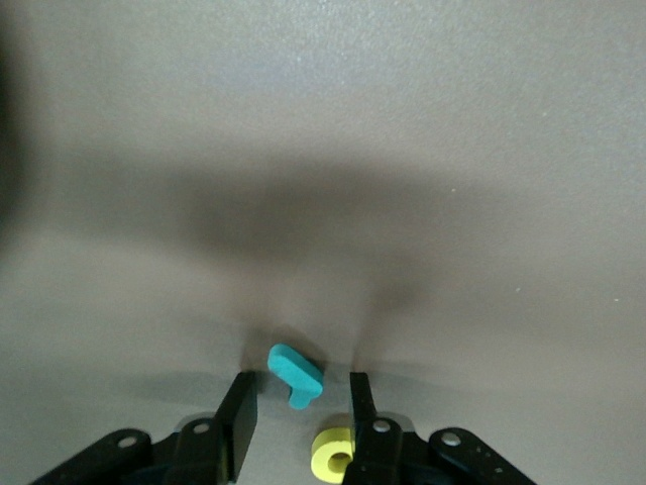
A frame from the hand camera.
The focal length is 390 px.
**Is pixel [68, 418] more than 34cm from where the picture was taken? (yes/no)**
No

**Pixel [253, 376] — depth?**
The depth is 15.7cm.

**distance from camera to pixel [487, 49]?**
Depth: 12.0cm.

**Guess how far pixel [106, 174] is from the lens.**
Somewhere near 12.8cm.

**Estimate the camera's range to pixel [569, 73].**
About 12.3cm.

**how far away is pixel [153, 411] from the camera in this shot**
Roughly 16.2cm from the viewpoint.

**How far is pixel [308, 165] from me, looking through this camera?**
About 13.0cm.

